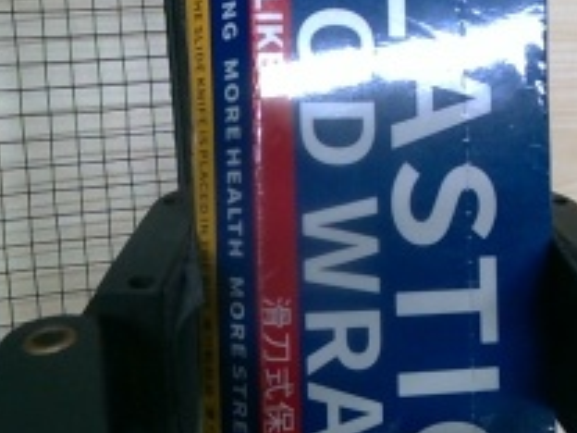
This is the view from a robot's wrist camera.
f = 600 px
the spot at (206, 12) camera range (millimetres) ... 77
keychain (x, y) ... not in this picture
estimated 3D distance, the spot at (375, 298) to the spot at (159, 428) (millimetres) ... 32
